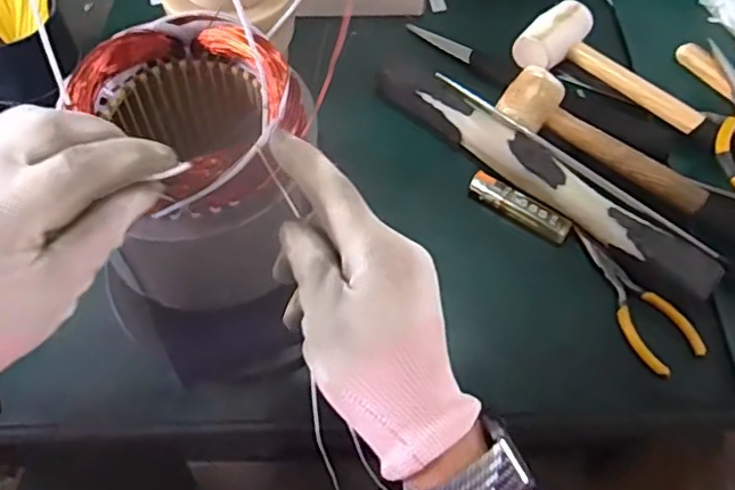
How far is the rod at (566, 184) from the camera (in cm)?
53.6
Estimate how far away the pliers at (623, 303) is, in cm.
49.1
